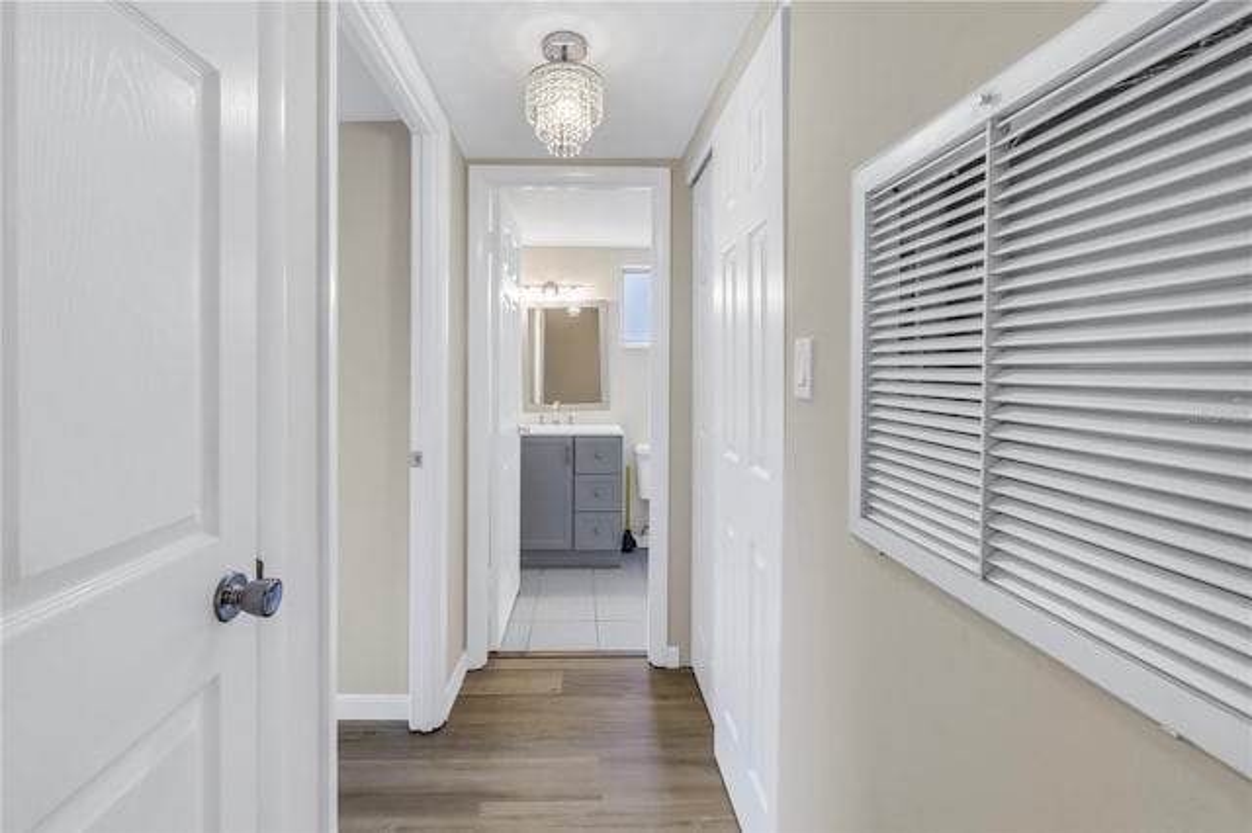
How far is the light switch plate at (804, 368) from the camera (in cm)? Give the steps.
Edges: (803, 337), (802, 400)
Physical size ≈ 12.4 cm
Size in the image = sqrt((803 - 802)^2 + (400 - 337)^2) = 63 px
Focal length ≈ 670 px
Depth = focal length * physical size / size in the image = 670 * 12.4 / 63 = 131.9 cm
